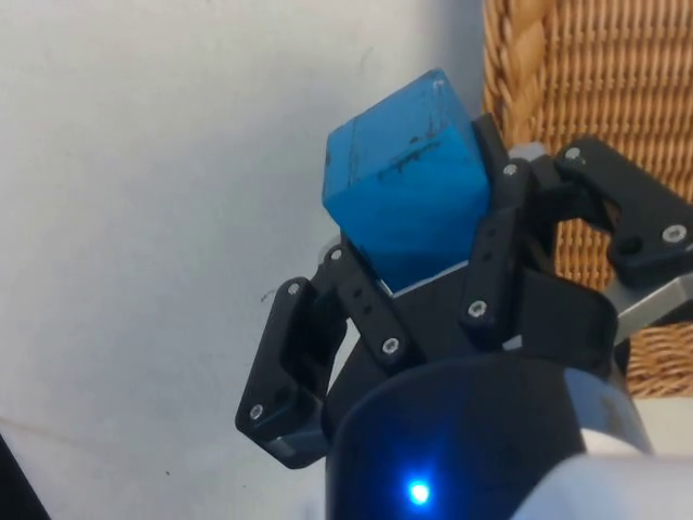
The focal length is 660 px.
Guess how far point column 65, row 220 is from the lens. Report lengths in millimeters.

about 408mm

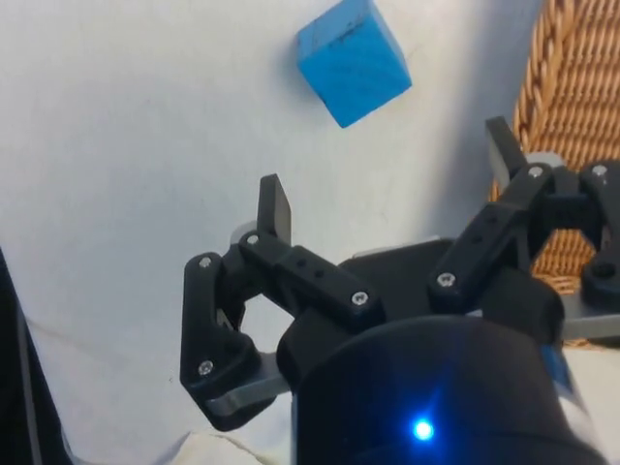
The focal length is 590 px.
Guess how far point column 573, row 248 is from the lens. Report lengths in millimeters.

about 459mm

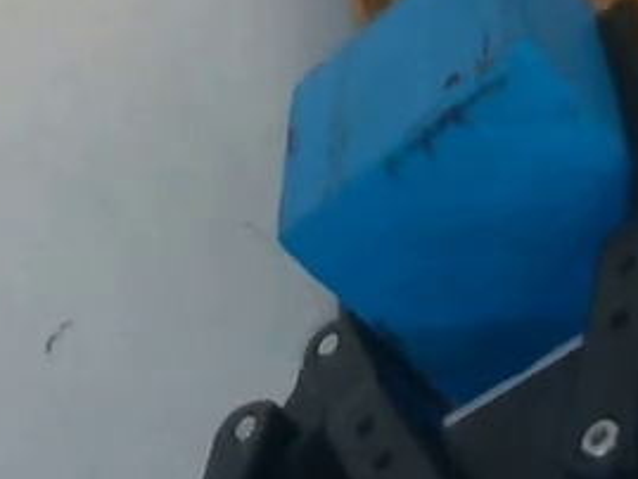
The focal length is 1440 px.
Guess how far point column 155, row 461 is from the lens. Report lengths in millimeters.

about 489mm

